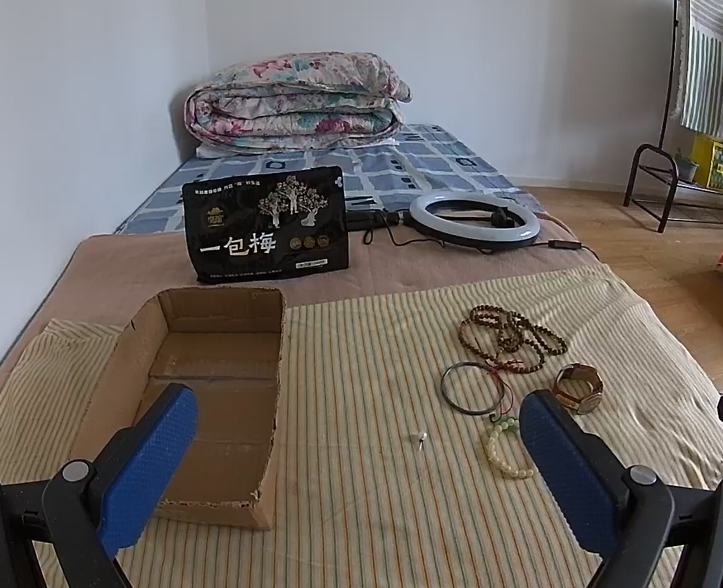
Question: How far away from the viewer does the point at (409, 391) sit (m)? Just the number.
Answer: 0.390

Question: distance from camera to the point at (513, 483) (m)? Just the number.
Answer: 0.299

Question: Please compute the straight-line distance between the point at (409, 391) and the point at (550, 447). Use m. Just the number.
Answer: 0.309

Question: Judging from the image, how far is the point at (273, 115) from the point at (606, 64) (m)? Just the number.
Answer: 1.748

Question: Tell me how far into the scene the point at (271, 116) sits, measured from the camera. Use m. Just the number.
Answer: 1.153

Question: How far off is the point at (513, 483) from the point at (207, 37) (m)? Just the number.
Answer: 1.815

